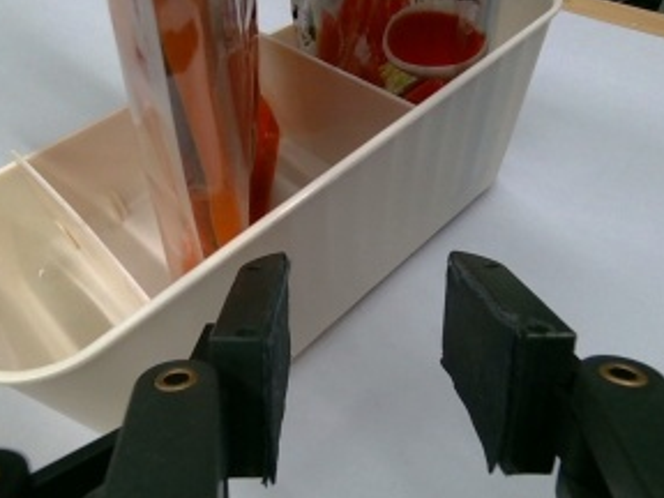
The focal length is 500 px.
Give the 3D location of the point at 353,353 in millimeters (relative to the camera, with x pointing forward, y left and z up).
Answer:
(205, -9, -43)

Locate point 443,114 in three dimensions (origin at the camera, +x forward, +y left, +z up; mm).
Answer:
(169, -37, 45)

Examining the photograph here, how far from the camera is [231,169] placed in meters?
0.127

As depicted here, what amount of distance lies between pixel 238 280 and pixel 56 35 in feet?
1.370

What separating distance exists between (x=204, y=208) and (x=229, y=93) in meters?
0.029

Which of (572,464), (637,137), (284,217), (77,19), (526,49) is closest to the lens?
(572,464)

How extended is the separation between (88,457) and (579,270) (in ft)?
0.713

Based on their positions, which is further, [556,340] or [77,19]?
[77,19]

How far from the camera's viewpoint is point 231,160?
4.94 inches

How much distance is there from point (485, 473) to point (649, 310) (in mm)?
103

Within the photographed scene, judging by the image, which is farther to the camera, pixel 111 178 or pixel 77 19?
pixel 77 19

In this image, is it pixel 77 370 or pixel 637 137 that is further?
pixel 637 137

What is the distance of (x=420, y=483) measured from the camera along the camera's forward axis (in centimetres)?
17.3

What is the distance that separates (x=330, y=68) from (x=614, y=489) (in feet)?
0.673

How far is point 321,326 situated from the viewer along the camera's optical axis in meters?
0.197

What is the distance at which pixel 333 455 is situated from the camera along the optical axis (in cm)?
18.0

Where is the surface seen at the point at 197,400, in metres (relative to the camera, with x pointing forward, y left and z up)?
(0.063, 0.017, -0.019)

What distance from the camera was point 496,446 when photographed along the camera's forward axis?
0.078m

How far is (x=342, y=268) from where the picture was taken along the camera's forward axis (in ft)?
0.589

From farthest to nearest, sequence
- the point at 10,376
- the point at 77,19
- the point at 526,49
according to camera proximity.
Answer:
the point at 77,19 → the point at 526,49 → the point at 10,376

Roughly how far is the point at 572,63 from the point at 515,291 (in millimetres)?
305

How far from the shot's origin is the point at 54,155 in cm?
22.0

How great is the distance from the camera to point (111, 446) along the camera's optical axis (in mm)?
65
